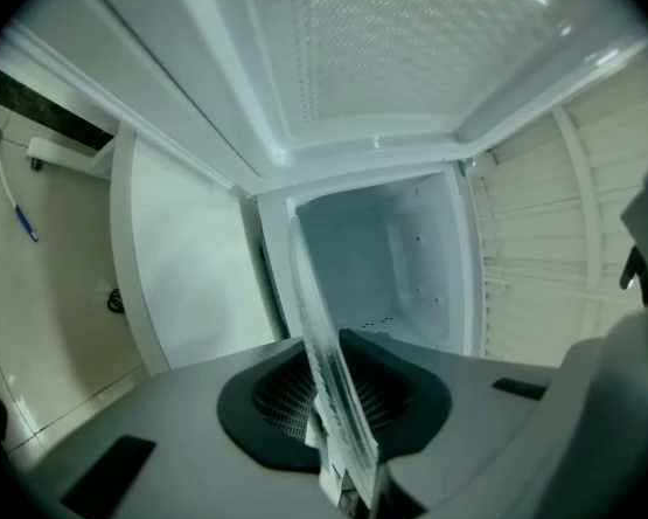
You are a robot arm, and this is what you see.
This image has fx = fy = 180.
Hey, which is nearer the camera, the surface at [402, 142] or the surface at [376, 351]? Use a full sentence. Checking the surface at [402, 142] against the surface at [376, 351], the one with less depth is the surface at [376, 351].
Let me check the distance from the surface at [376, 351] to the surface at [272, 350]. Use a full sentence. The distance from the surface at [376, 351] to the surface at [272, 350] is 5 centimetres.
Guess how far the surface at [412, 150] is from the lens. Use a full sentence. As far as I can tell, the surface at [412, 150] is 12 centimetres from the camera.
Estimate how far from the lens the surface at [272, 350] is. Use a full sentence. The distance from the camera to the surface at [272, 350] is 8 centimetres.
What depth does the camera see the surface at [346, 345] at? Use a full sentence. The estimated depth of the surface at [346, 345] from the camera is 10 centimetres.
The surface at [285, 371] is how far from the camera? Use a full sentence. The camera depth at the surface at [285, 371] is 8 centimetres.
